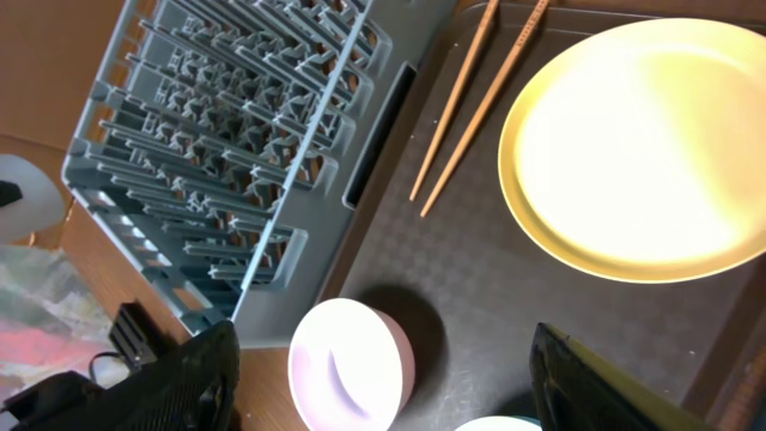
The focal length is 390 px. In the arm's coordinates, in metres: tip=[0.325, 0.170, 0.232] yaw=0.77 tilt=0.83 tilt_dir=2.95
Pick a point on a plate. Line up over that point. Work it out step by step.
Plate: at (631, 157)
Where the gripper would land: (547, 319)
Error right in the picture ≈ 0.066 m
Error up in the picture ≈ 0.116 m
Picture right, in the arm's axes = (cos(yaw), sin(yaw)) = (cos(0.77), sin(0.77)) = (0.718, 0.696)
Picture up, in the arm's axes = (-sin(yaw), cos(yaw)) = (-0.696, 0.718)
Move = error right × picture right + error up × picture up = 0.066 × (0.718, 0.696) + 0.116 × (-0.696, 0.718) = (-0.033, 0.129) m
New position = tip + move = (0.325, 0.170) + (-0.033, 0.129) = (0.292, 0.299) m
Distance to move = √((-0.033)² + 0.129²) = 0.133 m
Already lined up (within 0.02 m)? 0.133 ≥ 0.02, so no
